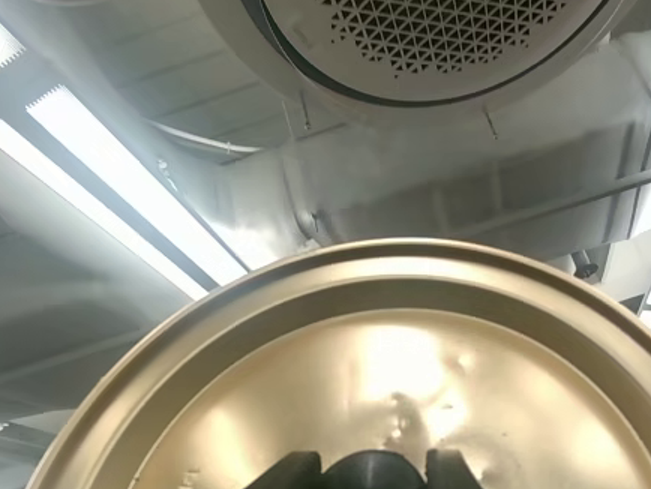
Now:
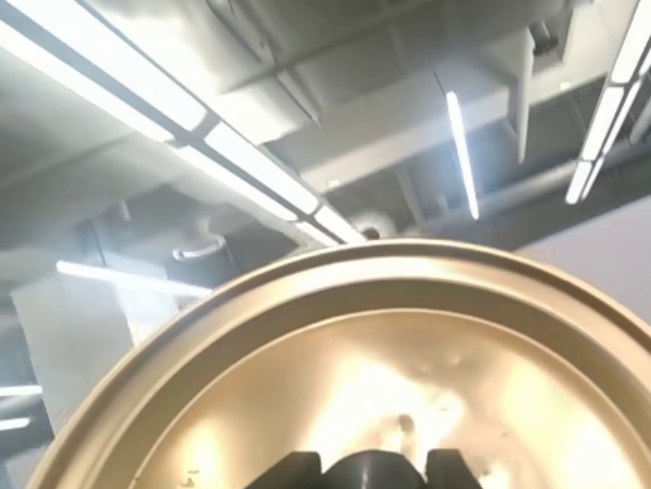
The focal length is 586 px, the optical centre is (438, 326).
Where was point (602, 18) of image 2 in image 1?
[638, 250]
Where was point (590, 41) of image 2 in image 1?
[627, 268]
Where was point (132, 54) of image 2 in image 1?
[226, 256]
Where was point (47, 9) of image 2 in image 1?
[169, 221]
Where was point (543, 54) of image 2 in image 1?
[584, 276]
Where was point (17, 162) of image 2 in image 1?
[104, 333]
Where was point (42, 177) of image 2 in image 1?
[122, 347]
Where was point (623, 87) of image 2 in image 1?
out of view
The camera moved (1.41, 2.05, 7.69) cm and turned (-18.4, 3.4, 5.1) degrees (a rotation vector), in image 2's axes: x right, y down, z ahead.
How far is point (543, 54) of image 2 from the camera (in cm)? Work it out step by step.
In image 1: (584, 276)
Lens distortion: small
With the camera's turn undone = (584, 276) rotated by (18.4, -3.4, -5.1) degrees = (544, 63)
Shift in y = 63 − 54 = 9 px, too small to triangulate
Depth by eye ≈ 271.2 cm
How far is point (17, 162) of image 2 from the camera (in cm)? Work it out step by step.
In image 1: (104, 333)
Lens distortion: too large to triangulate
Depth by eye ≈ 201.6 cm
